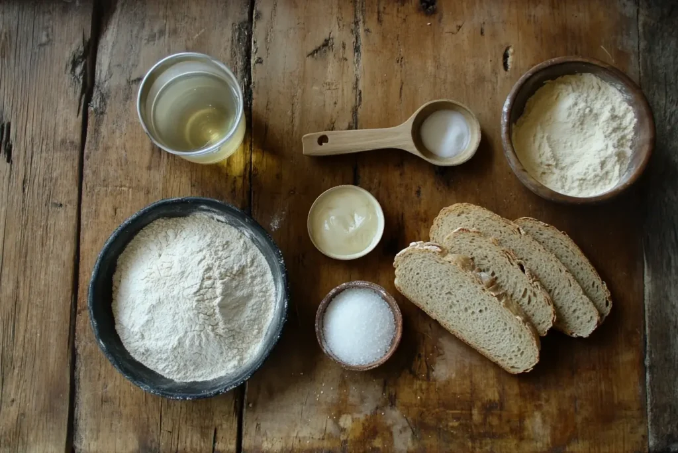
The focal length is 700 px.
What's the camera's distance to the slice of bread at (533, 257), in inches? No need to be exact. Just the number.
21
Please tell me the depth of the glass cup at (163, 113) as seen from the camera. Use inches. No need to be exact. Just the number.
22
Give me the range from the camera to the spot at (617, 21). Use inches. No need to be exact. Just the number.
23
If I drew a straight line from the dark ceramic bowl at (105, 298) to the slice of bread at (533, 257), how long would it be, in inches? No need to be exact. Just the number.
13
From where this photo was taken, how far away is the dark ceramic bowl at (105, 298), in inches? No need to be exact. Just the number.
21
How far is it from the glass cup at (163, 113) over to the small brown bowl at (604, 75), in inches? No need to be exact. Just the number.
14
please estimate depth for the small brown bowl at (604, 75)
Use inches. No need to be exact. Just the number.
22
